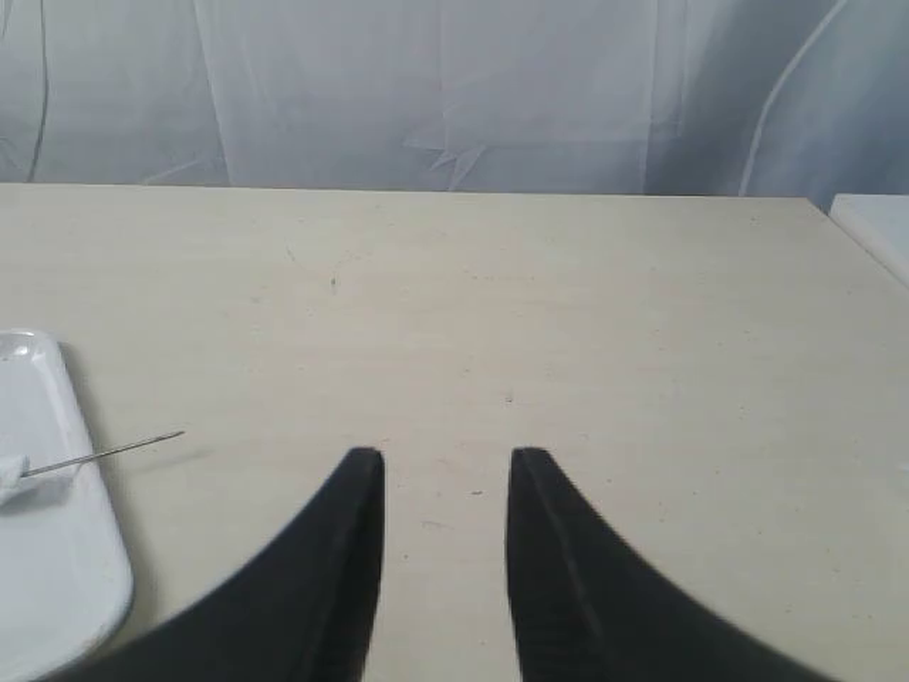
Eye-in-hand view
After exchanging the two side halves of this picture, would the left half contain the thin grey metal skewer at column 149, row 441?
no
To set a cup down as far from the tray at column 64, row 564 as possible, which side of the image should it go on, left or right?
right
Which direction, right or left, would a camera pan that heads toward the thin grey metal skewer at column 149, row 441?
left
Moving sideways at a steady speed, the tray at column 64, row 564 would exit the picture quickest by heading which way, right or left?
left
